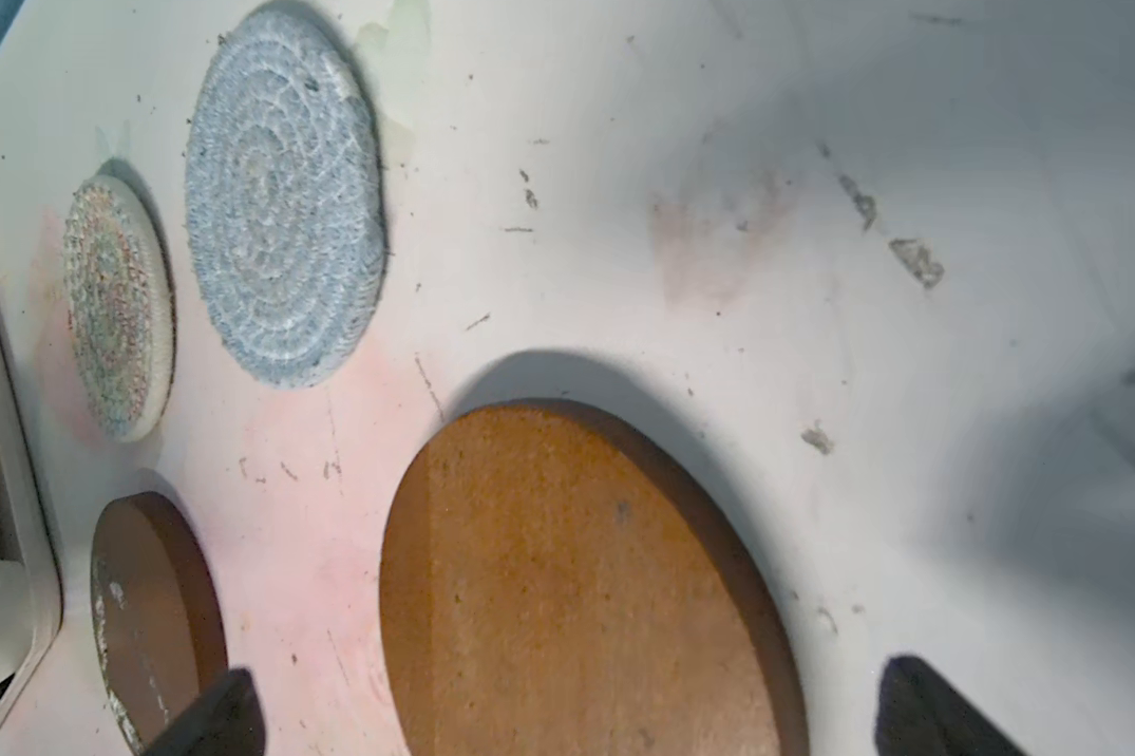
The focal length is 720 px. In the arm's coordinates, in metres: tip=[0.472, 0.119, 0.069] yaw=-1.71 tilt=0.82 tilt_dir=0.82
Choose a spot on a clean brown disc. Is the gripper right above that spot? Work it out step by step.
Clean brown disc: at (583, 635)
Where the gripper would land: (711, 589)
Error right in the image: about -0.029 m
Error up in the image: about -0.017 m
Image right, in the arm's axes = (cos(yaw), sin(yaw)) = (cos(-1.71), sin(-1.71)) = (-0.139, -0.990)
Image up, in the arm's axes = (-sin(yaw), cos(yaw)) = (0.990, -0.139)
Move = error right * image right + error up * image up = -0.029 * (-0.139, -0.990) + (-0.017) * (0.990, -0.139) = (-0.013, 0.031) m
New position = tip + move = (0.472, 0.119) + (-0.013, 0.031) = (0.459, 0.150) m
Distance to move = sqrt((-0.013)^2 + 0.031^2) = 0.034 m
Lined up (within 0.02 m)? 0.034 >= 0.02, so no
